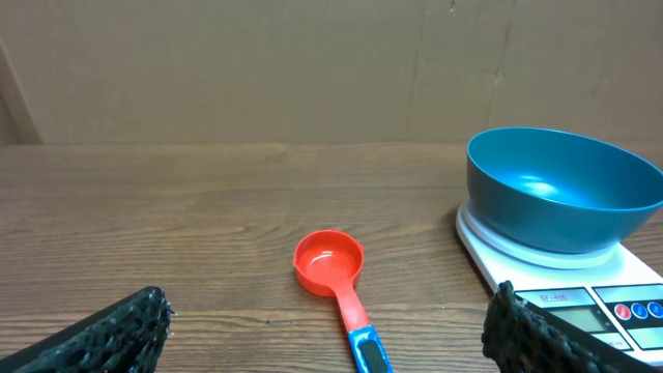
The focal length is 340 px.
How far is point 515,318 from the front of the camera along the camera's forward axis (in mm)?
83

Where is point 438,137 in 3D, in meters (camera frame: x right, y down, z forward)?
(0.197, -0.093, 0.624)

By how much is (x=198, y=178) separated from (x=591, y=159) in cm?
49.7

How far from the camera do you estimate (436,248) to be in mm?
366

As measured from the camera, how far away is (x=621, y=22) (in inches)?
21.10

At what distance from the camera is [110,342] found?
0.235 ft

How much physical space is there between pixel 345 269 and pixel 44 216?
38.2 centimetres

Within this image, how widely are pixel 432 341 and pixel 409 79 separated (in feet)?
1.421

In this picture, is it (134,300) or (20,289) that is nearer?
(134,300)

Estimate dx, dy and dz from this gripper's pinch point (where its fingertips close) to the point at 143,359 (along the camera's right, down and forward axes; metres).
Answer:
(-0.047, 0.010, -0.011)

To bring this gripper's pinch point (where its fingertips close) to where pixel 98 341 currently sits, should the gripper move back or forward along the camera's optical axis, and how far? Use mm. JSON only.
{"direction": "back", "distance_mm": 27}

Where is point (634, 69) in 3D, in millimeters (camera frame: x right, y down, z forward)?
(519, -202, 574)

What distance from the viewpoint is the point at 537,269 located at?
0.303m

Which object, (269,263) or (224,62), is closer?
(269,263)

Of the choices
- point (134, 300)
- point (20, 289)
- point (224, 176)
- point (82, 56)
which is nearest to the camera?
point (134, 300)

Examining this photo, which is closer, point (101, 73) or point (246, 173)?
point (246, 173)

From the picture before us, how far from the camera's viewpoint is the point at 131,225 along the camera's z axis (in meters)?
0.398

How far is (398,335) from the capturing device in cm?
27.3

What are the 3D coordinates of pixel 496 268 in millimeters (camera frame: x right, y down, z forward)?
(150, 75, 306)

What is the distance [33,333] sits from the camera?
27.2 cm

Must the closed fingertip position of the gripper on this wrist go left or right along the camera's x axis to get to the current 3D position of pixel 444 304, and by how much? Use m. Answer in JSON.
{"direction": "right", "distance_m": 0.102}

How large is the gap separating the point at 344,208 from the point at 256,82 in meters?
0.282

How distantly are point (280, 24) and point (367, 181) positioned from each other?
28.0 centimetres

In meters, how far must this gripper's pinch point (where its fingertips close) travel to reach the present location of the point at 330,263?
0.236

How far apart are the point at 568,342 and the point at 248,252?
324 mm

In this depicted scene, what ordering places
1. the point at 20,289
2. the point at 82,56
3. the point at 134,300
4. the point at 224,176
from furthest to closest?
1. the point at 82,56
2. the point at 224,176
3. the point at 20,289
4. the point at 134,300

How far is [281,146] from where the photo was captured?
596 mm
